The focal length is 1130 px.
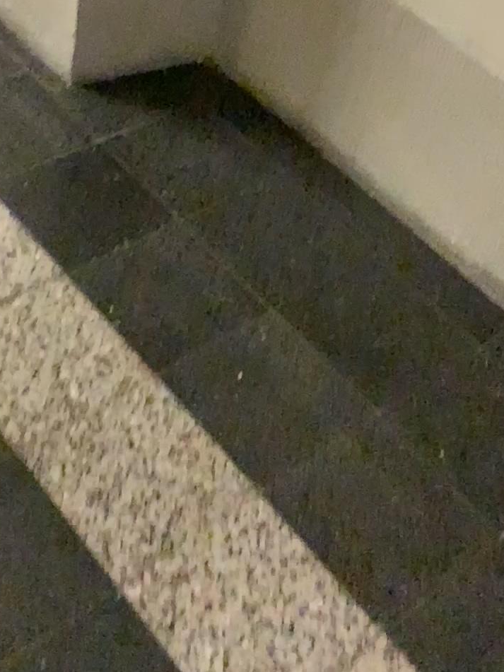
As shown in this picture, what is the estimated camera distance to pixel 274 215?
1641mm

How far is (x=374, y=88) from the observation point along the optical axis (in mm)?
1627

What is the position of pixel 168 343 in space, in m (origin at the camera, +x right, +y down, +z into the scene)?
(-0.11, 0.01, 1.46)

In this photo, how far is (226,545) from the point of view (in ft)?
4.23

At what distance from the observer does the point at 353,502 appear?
1354 mm

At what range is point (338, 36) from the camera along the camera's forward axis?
163 centimetres

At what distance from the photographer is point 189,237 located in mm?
1585

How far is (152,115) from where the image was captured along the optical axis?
1.75 meters

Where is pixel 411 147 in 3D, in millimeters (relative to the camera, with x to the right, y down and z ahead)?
(232, -272, 1619)

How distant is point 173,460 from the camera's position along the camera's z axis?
1.35 meters

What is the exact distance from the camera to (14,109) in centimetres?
169

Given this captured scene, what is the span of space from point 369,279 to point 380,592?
1.54 ft

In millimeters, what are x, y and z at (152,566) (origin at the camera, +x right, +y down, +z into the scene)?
(-108, 245, 1253)
